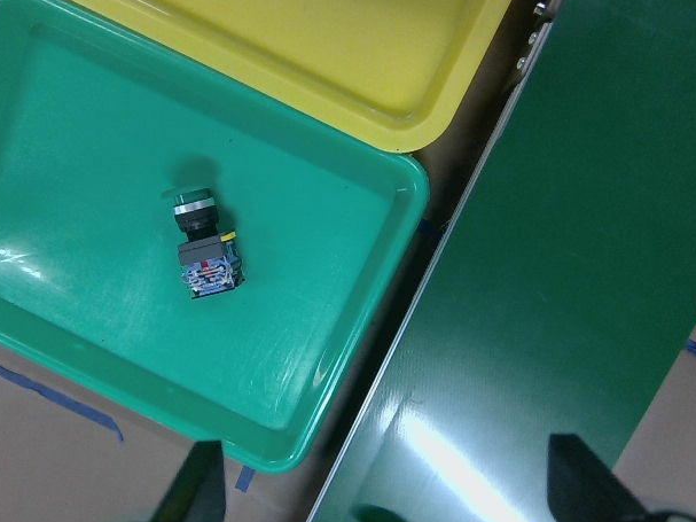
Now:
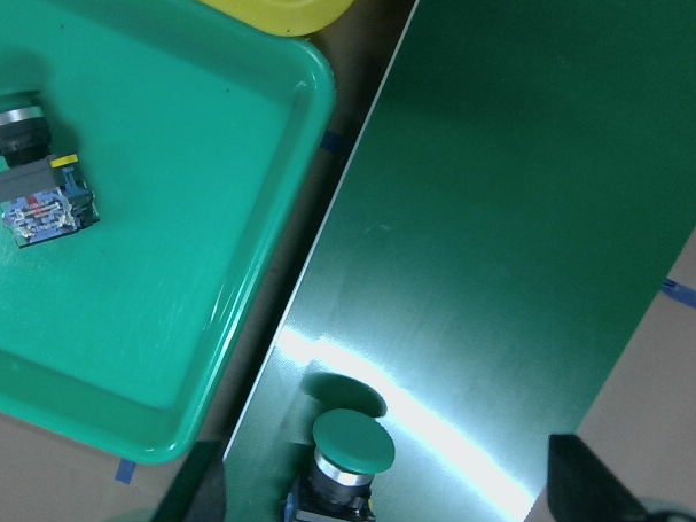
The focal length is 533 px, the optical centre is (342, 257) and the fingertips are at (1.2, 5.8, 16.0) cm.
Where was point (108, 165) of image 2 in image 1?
[255, 240]
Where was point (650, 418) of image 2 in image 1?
[682, 466]
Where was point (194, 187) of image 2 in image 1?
[316, 258]
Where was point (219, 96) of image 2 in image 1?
[339, 191]
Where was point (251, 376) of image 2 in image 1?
[351, 415]
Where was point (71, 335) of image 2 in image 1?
[215, 367]
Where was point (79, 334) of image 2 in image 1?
[221, 367]
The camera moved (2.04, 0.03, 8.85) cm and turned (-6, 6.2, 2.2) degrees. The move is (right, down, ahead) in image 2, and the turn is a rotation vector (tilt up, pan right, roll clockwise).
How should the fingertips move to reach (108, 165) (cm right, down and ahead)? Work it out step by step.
Match in image 1: (255, 240)
Lens distortion: small
Without the rotation = (255, 240) rotated by (6, -6.2, -2.2) degrees = (192, 187)
Shift in x = 192 - 108 = 84 px
Pixels from centre = 192 - 342 = -150 px
Depth = (focal length * move right - pixels from centre * move ahead) / shift = (533 * 2.04 - (-150) * 8.85) / 84 = (1087.32 - (-1327.5)) / 84 = 2414.82 / 84 = 28.7 cm
Right of the camera = (x - centre x) * depth / focal length = (108 - 342) * 28.7 / 533 = -12.6 cm
Down from the camera = (y - centre y) * depth / focal length = (165 - 257) * 28.7 / 533 = -5.0 cm
Offset = (right, down, depth) - fingertips = (-12.6, -5.0, 28.7) - (1.2, 5.8, 16.0) = (-13.8, -10.8, 12.7) cm
Is that point where the fingertips would close? no
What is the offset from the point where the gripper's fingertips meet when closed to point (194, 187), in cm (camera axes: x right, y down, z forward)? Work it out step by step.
Match in image 1: (316, 258)
Lens distortion: small
Without the rotation = (316, 258) rotated by (6, -6.2, -2.2) degrees = (256, 204)
Shift in x = 256 - 194 = 62 px
Pixels from centre = 256 - 342 = -86 px
Depth = (focal length * move right - pixels from centre * move ahead) / shift = (533 * 2.04 - (-86) * 8.85) / 62 = (1087.32 - (-761.1)) / 62 = 1848.42 / 62 = 29.8 cm
Right of the camera = (x - centre x) * depth / focal length = (194 - 342) * 29.8 / 533 = -8.3 cm
Down from the camera = (y - centre y) * depth / focal length = (187 - 257) * 29.8 / 533 = -3.9 cm
Offset = (right, down, depth) - fingertips = (-8.3, -3.9, 29.8) - (1.2, 5.8, 16.0) = (-9.5, -9.7, 13.8) cm
Is that point where the fingertips would close? no
